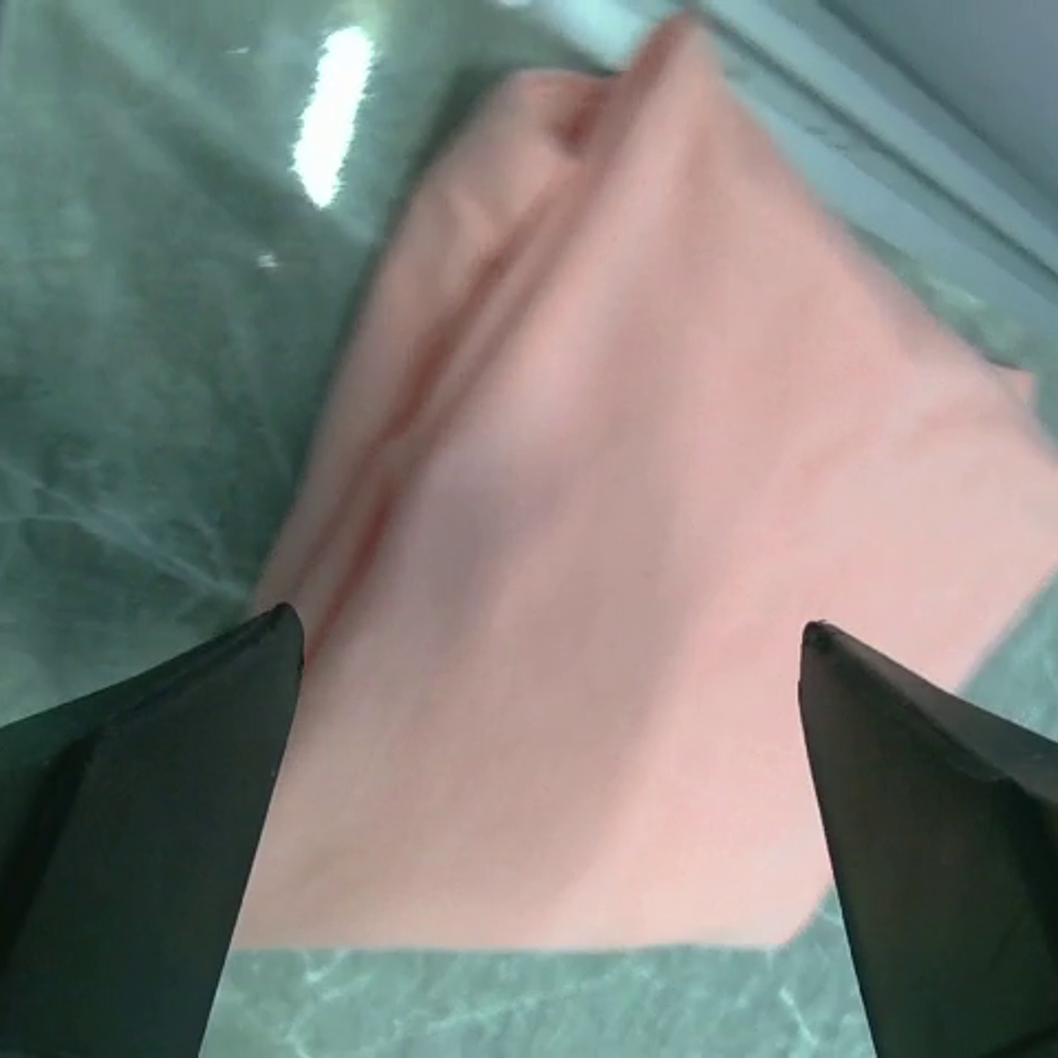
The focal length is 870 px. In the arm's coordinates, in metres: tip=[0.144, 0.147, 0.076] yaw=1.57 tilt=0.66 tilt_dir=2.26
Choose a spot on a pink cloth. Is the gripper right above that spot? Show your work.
Pink cloth: at (642, 428)
Going straight down, the gripper lands at: (448, 531)
Error right in the picture: about 0.047 m
Error up in the picture: about 0.016 m
Picture right, in the arm's axes = (cos(yaw), sin(yaw)) = (cos(1.57), sin(1.57)) = (0.001, 1.000)
Picture up, in the arm's axes = (-sin(yaw), cos(yaw)) = (-1.000, 0.001)
Move = error right * picture right + error up * picture up = 0.047 * (0.001, 1.000) + 0.016 * (-1.000, 0.001) = (-0.016, 0.047) m
Goal = tip + move = (0.144, 0.147) + (-0.016, 0.047) = (0.128, 0.194) m
Distance to move = sqrt((-0.016)^2 + 0.047^2) = 0.050 m
Lined up (within 0.02 m)? 0.050 >= 0.02, so no
